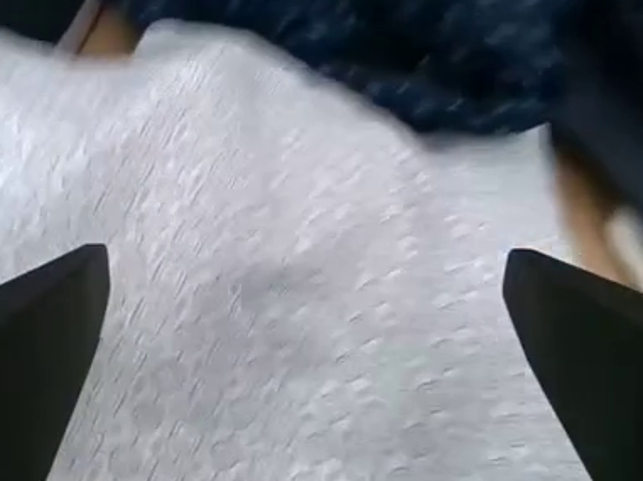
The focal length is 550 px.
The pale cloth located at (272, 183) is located 8.3 cm from the end effector's fingertips.
